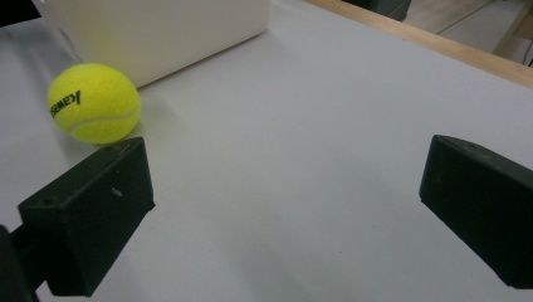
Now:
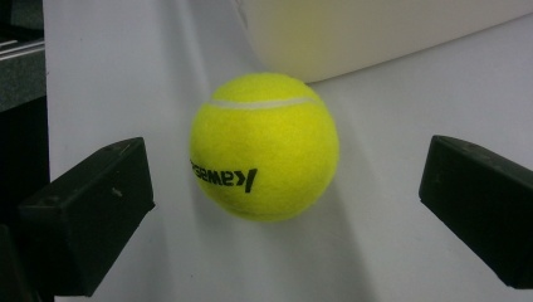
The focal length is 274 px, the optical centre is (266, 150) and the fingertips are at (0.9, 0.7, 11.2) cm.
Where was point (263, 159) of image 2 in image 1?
[82, 85]
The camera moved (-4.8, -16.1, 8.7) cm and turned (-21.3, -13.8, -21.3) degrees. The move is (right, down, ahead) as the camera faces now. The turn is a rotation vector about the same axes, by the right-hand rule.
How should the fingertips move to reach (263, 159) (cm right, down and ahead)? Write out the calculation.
Match in image 1: (82, 85)
Lens distortion: small
With the camera's turn undone = (82, 85) rotated by (21.3, 13.8, 21.3) degrees = (195, -82)
Parallax in y = -82 - 159 = -241 px
Pixels from centre = -82 - 150 = -232 px
Depth = (focal length * move down - pixels from centre * move ahead) / parallax = (274 * (-16.1) - (-232) * 8.7) / (-241) = (-4411.4 - (-2018.4)) / (-241) = -2393 / (-241) = 9.9 cm
Right of the camera = (x - centre x) * depth / focal length = (263 - 266) * 9.9 / 274 = -0.1 cm
Down from the camera = (y - centre y) * depth / focal length = (159 - 150) * 9.9 / 274 = 0.3 cm
Offset = (right, down, depth) - fingertips = (-0.1, 0.3, 9.9) - (0.9, 0.7, 11.2) = (-1.0, -0.4, -1.3) cm
Between the fingers? yes
